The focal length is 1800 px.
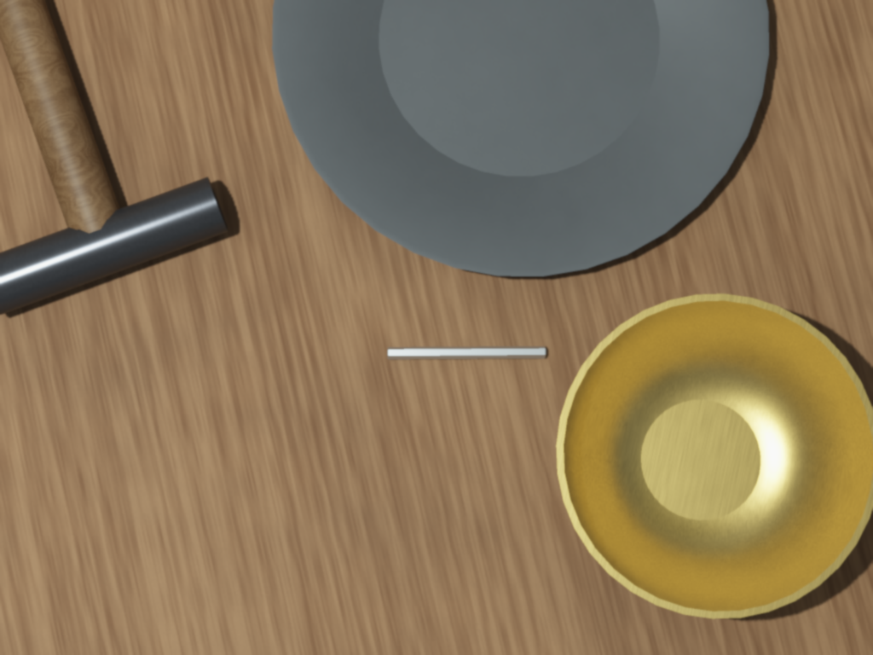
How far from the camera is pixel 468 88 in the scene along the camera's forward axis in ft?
2.74

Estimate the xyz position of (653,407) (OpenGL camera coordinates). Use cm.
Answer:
(9.8, -3.6, -81.7)

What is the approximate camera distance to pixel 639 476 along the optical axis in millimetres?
814

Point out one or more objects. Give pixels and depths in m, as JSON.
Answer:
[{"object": "bowl", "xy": [717, 455], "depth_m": 0.816}]

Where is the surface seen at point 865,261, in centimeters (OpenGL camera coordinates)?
(19.8, 3.0, -83.1)

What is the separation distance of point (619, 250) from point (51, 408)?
10.53 inches

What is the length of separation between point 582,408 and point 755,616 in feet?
0.41

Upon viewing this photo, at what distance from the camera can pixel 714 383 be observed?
0.82 meters

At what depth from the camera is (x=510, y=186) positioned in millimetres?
828

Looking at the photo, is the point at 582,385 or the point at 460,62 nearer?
the point at 582,385

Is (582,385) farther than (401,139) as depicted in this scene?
No

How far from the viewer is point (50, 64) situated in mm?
815

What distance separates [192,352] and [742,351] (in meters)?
0.25

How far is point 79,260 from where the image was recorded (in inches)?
31.59

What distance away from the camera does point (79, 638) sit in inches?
31.80

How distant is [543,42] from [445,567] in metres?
0.25

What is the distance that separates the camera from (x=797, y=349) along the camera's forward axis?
0.79 meters
